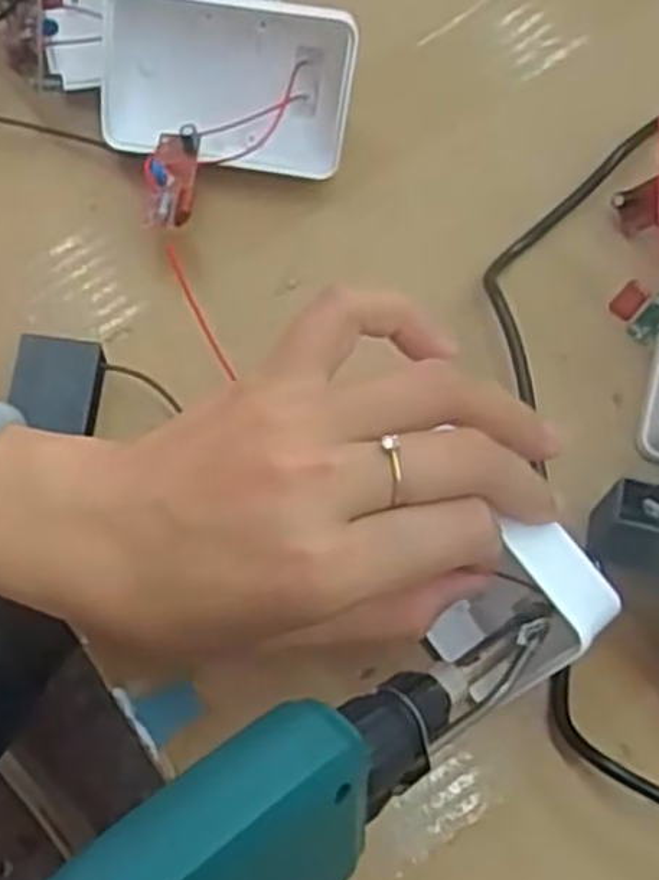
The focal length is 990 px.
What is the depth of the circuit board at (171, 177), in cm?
35.9
